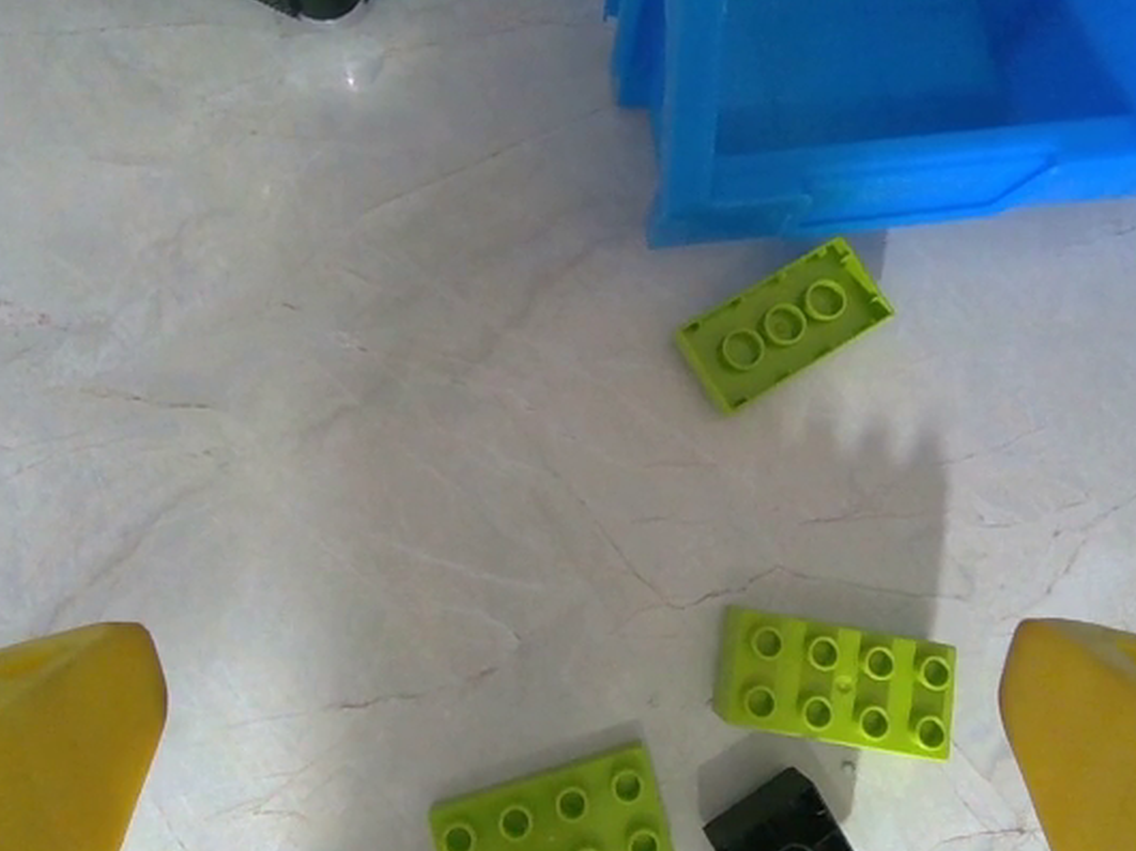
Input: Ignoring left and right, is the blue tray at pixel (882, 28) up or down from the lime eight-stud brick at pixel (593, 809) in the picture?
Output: Up
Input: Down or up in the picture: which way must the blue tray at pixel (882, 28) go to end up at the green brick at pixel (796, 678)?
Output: Down
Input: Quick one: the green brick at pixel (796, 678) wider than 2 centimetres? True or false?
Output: True
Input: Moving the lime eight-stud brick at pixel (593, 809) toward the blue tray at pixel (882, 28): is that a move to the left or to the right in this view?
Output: Right
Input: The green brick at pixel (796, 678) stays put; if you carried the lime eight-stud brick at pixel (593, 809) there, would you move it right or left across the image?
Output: Right
